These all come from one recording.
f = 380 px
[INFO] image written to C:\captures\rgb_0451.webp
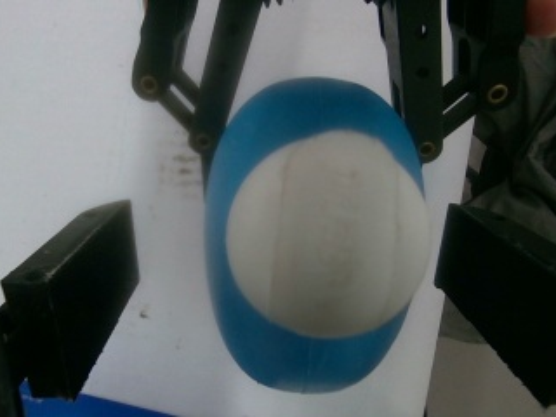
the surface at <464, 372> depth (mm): 1004
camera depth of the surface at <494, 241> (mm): 102
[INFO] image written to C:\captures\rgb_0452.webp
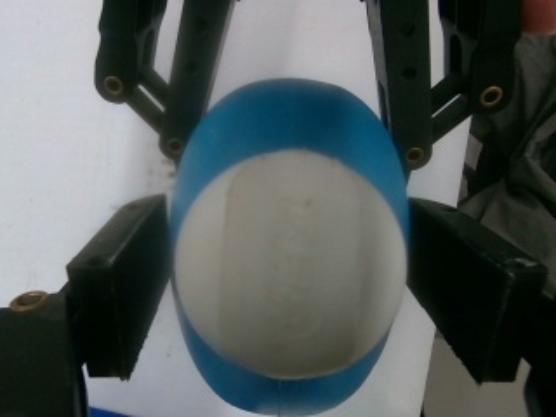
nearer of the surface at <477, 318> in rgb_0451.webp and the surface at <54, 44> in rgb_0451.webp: surface at <477, 318> in rgb_0451.webp
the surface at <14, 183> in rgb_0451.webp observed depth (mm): 334
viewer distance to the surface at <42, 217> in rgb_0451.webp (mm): 334
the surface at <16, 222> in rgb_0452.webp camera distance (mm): 323
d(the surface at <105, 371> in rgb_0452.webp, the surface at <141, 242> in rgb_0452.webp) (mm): 26
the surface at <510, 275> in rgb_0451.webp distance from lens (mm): 97
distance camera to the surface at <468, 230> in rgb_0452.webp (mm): 81
